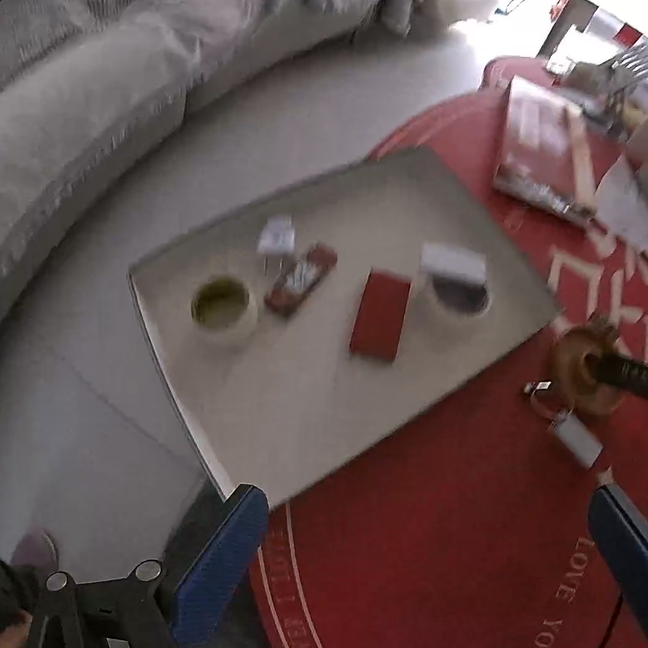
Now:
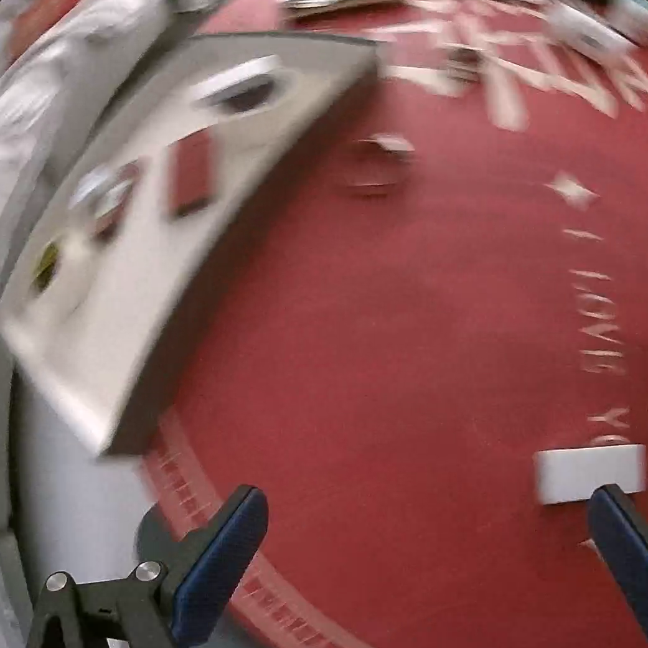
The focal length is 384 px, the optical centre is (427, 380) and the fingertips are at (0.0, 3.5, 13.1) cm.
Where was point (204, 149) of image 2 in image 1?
[402, 306]
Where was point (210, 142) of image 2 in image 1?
[408, 304]
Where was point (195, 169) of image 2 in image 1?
[388, 322]
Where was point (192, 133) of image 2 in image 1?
[394, 277]
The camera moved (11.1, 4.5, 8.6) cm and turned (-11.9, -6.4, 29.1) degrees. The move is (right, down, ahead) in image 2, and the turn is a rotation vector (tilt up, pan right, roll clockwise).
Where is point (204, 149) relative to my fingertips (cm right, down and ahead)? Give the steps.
In image 1: (402, 306)
Lens distortion: too large to triangulate
Depth by eye ≈ 17.8 cm
Right of the camera ≈ -14.0 cm
Down from the camera ≈ -14.5 cm
From the fingertips = (right, down, depth) - fingertips = (-14.0, -14.5, 17.8) - (0.0, 3.5, 13.1) = (-14.0, -18.0, 4.7) cm
Between the fingers? no
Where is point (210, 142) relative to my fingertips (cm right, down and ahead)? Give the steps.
In image 1: (408, 304)
Lens distortion: too large to triangulate
Depth by eye ≈ 18.0 cm
Right of the camera ≈ -13.8 cm
Down from the camera ≈ -15.2 cm
From the fingertips = (right, down, depth) - fingertips = (-13.8, -15.2, 18.0) - (0.0, 3.5, 13.1) = (-13.8, -18.7, 4.9) cm
Between the fingers? no
